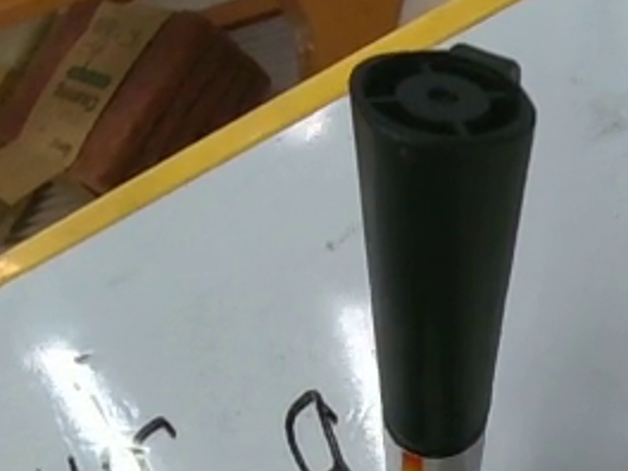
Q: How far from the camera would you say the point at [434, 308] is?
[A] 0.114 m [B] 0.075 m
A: [B]
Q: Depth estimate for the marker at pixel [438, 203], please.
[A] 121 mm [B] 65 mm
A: [B]
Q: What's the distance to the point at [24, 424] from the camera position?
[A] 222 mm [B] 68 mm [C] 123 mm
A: [A]
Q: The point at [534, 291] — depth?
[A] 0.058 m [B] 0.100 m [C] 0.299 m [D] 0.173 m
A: [D]
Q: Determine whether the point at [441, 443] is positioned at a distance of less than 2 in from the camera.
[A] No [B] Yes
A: [A]
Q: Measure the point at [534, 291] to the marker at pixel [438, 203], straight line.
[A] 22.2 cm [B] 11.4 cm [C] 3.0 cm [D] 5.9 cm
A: [B]
